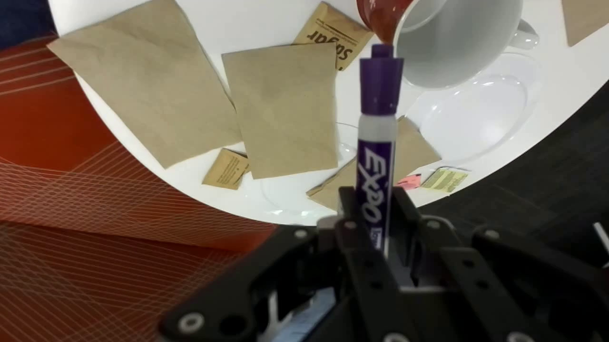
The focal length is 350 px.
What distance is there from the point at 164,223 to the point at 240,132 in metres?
0.703

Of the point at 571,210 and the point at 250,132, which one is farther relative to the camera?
the point at 571,210

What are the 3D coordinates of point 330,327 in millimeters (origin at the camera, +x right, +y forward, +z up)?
(6, 84, -37)

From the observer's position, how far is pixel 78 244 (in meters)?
0.943

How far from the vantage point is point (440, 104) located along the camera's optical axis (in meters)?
0.415

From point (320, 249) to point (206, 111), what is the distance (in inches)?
11.09

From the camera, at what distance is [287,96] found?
36.5 centimetres

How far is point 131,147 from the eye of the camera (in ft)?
1.255

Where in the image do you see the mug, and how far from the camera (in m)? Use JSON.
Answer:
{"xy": [459, 45], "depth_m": 0.300}

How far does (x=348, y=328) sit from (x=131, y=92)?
0.326 meters

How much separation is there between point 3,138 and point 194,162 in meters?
0.484

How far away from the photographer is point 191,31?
0.296 m

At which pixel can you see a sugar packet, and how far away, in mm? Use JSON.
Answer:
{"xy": [332, 33], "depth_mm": 322}

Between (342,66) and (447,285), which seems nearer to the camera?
(447,285)

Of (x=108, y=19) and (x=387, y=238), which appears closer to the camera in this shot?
(x=387, y=238)

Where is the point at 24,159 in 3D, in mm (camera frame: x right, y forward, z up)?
(-560, 695, 25)

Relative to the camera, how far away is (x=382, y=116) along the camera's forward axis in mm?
138

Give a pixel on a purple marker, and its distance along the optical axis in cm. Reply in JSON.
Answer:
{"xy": [378, 95], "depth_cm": 13.5}

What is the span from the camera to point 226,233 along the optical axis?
1.099 metres

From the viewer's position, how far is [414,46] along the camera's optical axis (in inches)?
12.79
